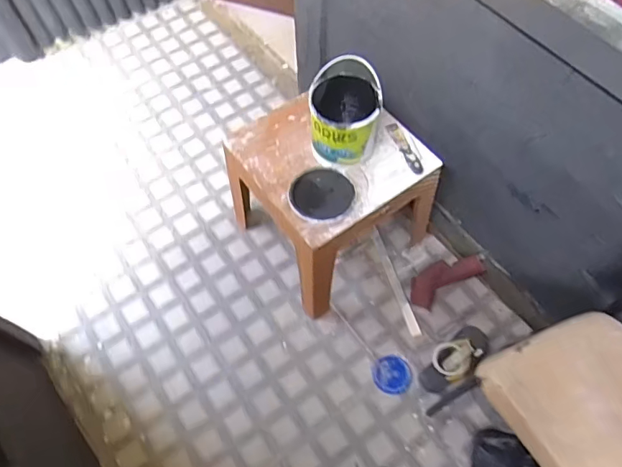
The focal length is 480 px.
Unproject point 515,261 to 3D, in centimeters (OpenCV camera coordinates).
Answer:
(61.9, 8.4, 146.5)

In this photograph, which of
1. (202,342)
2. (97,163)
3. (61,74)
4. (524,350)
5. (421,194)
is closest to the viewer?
(524,350)

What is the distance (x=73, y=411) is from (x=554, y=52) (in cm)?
155.9

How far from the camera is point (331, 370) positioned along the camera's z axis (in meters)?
1.508

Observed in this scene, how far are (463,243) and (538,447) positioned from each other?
0.761 meters

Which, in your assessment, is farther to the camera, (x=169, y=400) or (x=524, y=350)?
(x=169, y=400)

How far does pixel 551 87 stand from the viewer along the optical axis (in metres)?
1.006

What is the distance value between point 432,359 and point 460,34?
0.909 metres

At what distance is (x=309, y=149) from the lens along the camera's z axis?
53.13 inches

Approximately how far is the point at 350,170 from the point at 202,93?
1.056 meters

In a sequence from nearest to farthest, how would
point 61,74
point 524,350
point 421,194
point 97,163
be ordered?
point 524,350
point 421,194
point 97,163
point 61,74

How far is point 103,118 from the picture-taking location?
2.074 metres

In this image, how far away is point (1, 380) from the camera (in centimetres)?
107.6

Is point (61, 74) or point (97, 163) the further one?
point (61, 74)

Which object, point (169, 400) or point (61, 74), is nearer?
point (169, 400)

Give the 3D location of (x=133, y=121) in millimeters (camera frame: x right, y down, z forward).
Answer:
(-753, -475, 2057)

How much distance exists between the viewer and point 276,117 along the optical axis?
1432mm

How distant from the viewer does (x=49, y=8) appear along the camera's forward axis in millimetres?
2111

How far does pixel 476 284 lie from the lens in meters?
1.631

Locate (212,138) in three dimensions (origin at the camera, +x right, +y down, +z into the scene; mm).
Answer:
(-399, -384, 1951)

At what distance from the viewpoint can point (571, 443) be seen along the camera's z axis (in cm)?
93.7

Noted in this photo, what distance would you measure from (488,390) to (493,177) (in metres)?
0.600

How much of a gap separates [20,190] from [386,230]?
1.330 m
